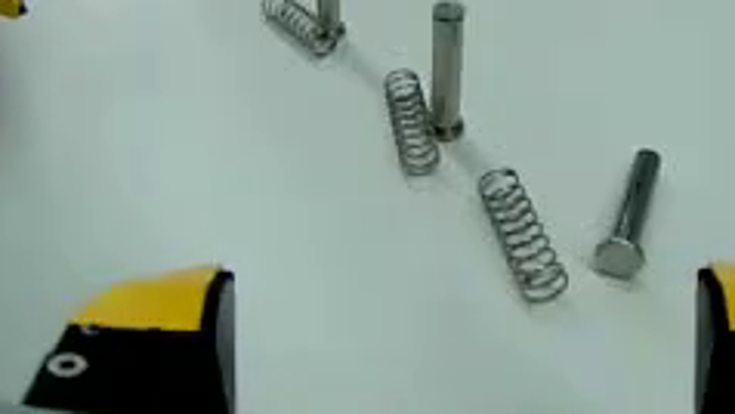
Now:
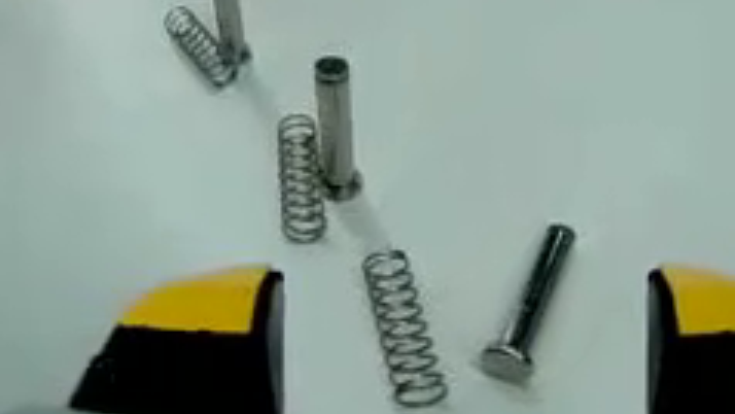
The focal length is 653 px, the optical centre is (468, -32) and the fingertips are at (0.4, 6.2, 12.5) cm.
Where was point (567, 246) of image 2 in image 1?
[655, 168]
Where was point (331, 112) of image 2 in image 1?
[448, 52]
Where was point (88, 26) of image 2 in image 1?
[179, 10]
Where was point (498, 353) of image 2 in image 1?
[612, 246]
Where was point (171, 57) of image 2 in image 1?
[268, 34]
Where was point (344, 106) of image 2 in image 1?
[458, 47]
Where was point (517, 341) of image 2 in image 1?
[626, 238]
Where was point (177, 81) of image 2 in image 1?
[276, 54]
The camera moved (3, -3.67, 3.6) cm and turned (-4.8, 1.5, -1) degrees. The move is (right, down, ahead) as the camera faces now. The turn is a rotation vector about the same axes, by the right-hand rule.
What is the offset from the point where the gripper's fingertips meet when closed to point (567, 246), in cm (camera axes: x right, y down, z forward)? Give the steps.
In image 1: (655, 168)
Lens distortion: large, but it has little effect on this depth
Corrected for the turn = (655, 168) rotated by (4.8, -1.5, 1) degrees = (630, 111)
Parallax in y = 111 - 246 = -135 px
Pixels from centre = 111 - (-32) = 143 px
Depth = (focal length * move down - pixels from centre * move ahead) / parallax = (653 * (-3.67) - 143 * 3.6) / (-135) = (-2396.51 - 514.8) / (-135) = -2911.31 / (-135) = 21.6 cm
Right of the camera: about 3.6 cm
Down from the camera: about 9.9 cm
Offset = (right, down, depth) - fingertips = (3.6, 9.9, 21.6) - (0.4, 6.2, 12.5) = (3.2, 3.7, 9.1) cm
Between the fingers? no
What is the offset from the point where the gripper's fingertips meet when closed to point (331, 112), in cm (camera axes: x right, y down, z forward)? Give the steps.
In image 1: (448, 52)
Lens distortion: small
Corrected for the turn = (448, 52) rotated by (4.8, -1.5, 1) degrees = (430, -4)
Parallax in y = -4 - 112 = -116 px
Pixels from centre = -4 - (-32) = 28 px
Depth = (focal length * move down - pixels from centre * move ahead) / parallax = (653 * (-3.67) - 28 * 3.6) / (-116) = (-2396.51 - 100.8) / (-116) = -2497.31 / (-116) = 21.5 cm
Right of the camera: about -4.7 cm
Down from the camera: about 4.9 cm
Offset = (right, down, depth) - fingertips = (-4.7, 4.9, 21.5) - (0.4, 6.2, 12.5) = (-5.1, -1.3, 9.0) cm
Between the fingers? no
